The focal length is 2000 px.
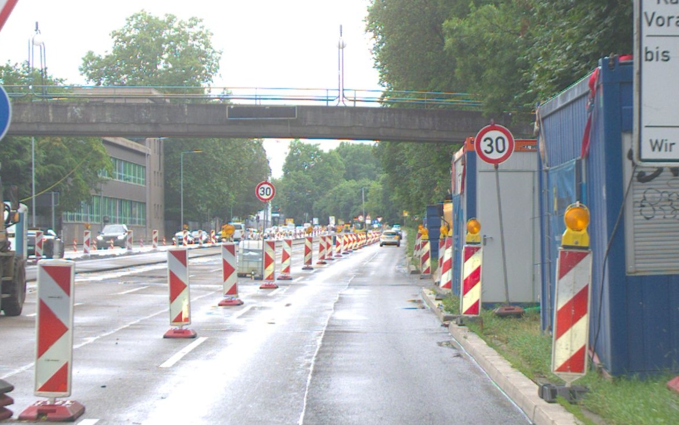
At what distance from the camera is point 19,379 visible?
19.7 m

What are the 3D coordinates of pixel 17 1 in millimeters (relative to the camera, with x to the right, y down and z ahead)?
(-2489, -1620, 15526)

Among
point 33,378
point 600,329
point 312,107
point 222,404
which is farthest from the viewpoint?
point 312,107

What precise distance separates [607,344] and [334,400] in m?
2.64

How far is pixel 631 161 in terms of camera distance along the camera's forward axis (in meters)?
17.2

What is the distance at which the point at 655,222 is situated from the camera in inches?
677

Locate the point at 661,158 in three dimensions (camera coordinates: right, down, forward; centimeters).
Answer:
(237, -39, 1474)

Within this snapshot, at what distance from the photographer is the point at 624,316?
1723 cm

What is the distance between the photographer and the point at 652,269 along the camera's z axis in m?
17.2

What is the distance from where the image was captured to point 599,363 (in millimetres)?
16412

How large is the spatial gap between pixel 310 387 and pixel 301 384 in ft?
1.16

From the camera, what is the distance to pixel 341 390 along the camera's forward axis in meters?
18.9

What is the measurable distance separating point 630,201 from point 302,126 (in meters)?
53.9

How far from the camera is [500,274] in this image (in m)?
29.6

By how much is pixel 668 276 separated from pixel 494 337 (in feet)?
28.6

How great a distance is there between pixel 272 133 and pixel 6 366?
39.0 metres

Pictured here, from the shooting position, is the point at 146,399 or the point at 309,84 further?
the point at 309,84

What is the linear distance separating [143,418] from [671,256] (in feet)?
15.5

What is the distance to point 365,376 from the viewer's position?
20576 mm

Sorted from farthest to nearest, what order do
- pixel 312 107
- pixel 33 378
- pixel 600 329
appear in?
pixel 312 107, pixel 33 378, pixel 600 329

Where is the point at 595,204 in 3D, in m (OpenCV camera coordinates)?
(2.41, -0.08, 18.96)

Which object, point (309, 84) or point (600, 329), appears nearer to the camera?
point (600, 329)

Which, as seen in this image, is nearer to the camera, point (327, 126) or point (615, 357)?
point (615, 357)
